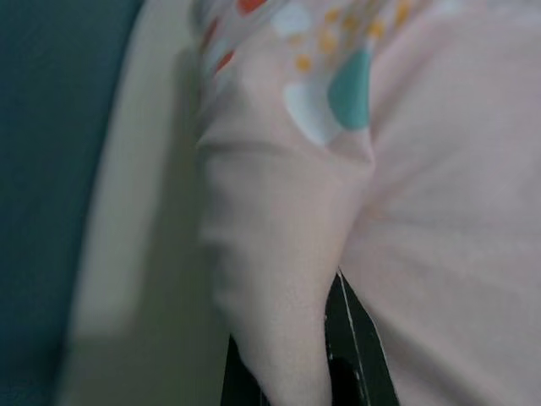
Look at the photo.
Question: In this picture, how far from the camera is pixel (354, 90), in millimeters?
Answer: about 111 mm

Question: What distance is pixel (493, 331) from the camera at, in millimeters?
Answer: about 90 mm

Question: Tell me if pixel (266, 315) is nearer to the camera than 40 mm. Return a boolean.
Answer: false

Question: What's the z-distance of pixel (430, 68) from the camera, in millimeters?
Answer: about 128 mm

